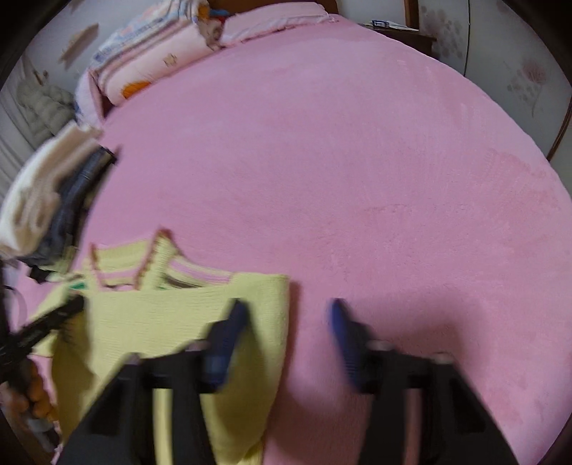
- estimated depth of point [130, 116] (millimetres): 492
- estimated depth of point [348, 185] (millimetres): 165
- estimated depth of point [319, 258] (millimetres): 143
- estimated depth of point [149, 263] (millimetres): 165
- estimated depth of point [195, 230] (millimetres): 180
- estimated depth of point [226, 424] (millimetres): 96
